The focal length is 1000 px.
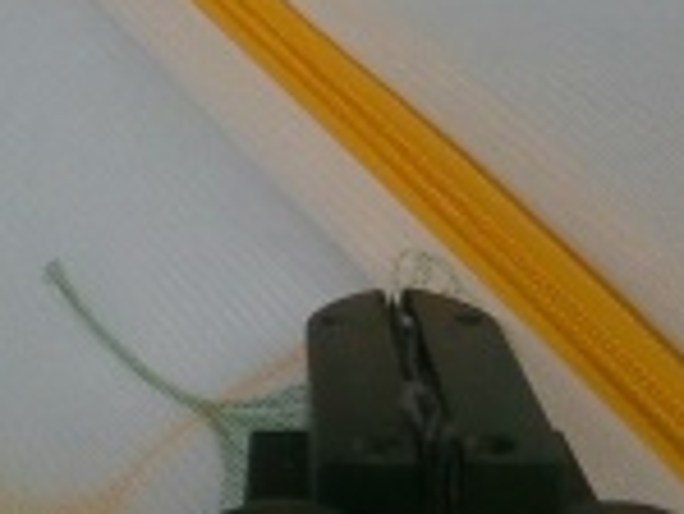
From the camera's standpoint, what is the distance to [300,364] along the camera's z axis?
116 millimetres

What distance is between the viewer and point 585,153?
4.89 inches

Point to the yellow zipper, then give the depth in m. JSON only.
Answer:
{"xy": [534, 263], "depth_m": 0.118}

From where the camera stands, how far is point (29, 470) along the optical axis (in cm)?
11.5

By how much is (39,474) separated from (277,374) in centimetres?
3.0

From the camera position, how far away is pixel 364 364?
3.38 inches

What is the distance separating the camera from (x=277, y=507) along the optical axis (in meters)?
0.071

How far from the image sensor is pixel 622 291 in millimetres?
115

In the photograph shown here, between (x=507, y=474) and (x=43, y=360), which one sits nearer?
(x=507, y=474)

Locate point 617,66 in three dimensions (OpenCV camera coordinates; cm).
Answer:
(3.5, -2.4, 13.0)

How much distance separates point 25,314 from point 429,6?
6.8cm

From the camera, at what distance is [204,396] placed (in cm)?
11.6

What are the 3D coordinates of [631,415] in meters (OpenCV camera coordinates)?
(0.031, 0.017, 0.108)

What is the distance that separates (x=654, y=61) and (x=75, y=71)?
0.078m

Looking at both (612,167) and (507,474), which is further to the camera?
(612,167)

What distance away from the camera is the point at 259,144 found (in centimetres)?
13.2

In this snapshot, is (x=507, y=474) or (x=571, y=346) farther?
(x=571, y=346)
